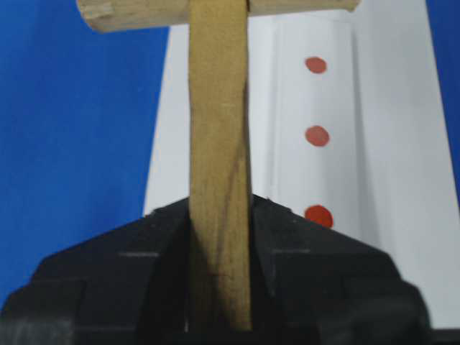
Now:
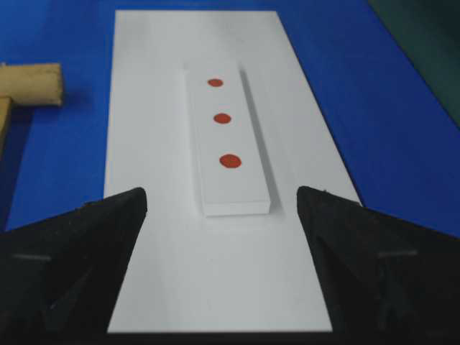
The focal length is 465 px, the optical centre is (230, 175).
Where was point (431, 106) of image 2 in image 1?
out of view
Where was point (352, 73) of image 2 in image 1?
out of view
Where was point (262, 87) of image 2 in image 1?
[376, 75]
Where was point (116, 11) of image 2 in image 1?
out of view
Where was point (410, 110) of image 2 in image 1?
out of view
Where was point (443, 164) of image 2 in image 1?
out of view
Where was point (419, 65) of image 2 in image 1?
out of view
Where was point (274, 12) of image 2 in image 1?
out of view
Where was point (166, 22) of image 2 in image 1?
out of view
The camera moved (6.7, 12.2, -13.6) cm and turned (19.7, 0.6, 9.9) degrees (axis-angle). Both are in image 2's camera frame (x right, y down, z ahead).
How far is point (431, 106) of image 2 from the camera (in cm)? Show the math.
Same point in image 1: out of view, so can't triangulate
Depth by eye ≈ 48.9 cm
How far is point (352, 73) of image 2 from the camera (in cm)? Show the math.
Same point in image 1: out of view, so can't triangulate
Depth by eye ≈ 53.0 cm
